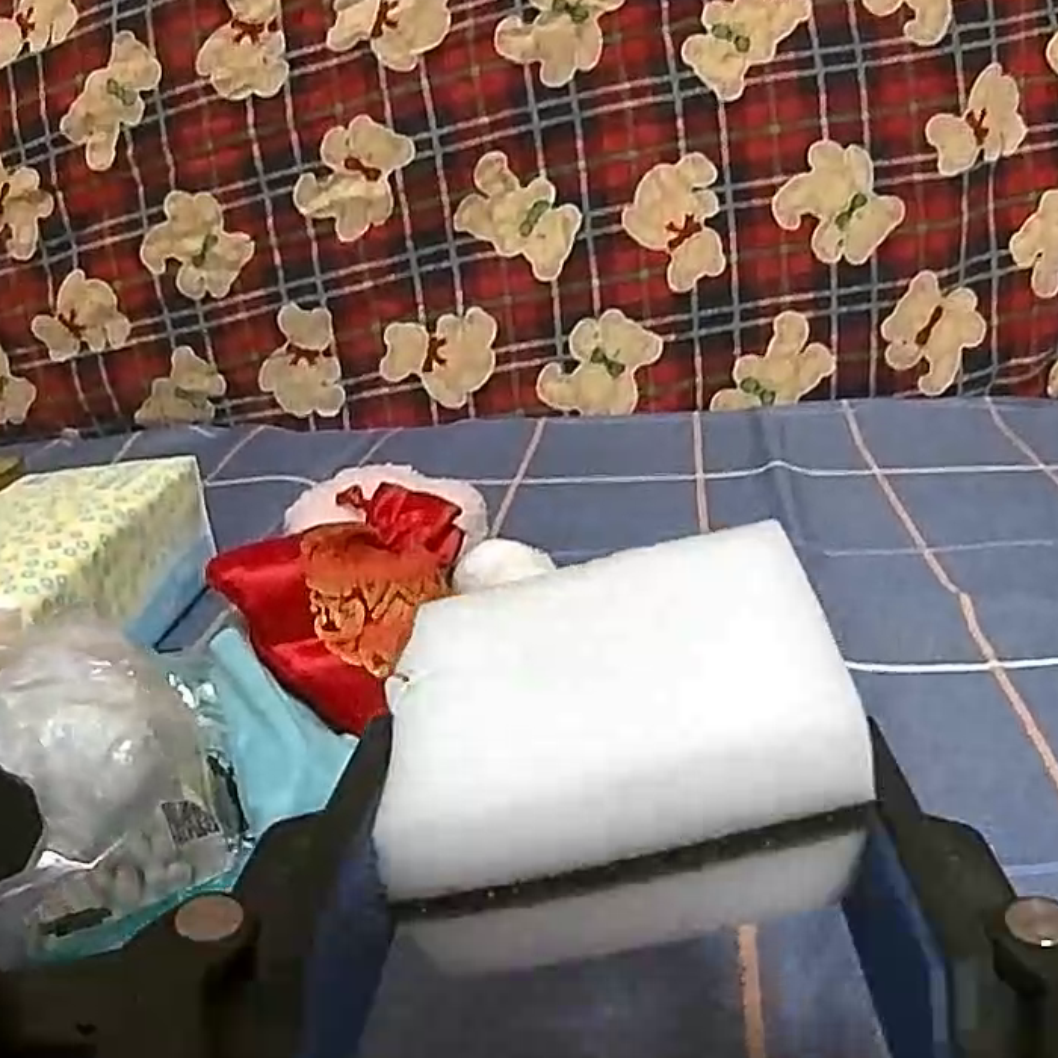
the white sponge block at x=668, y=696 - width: 2.1 in
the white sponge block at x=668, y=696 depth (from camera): 4.0 in
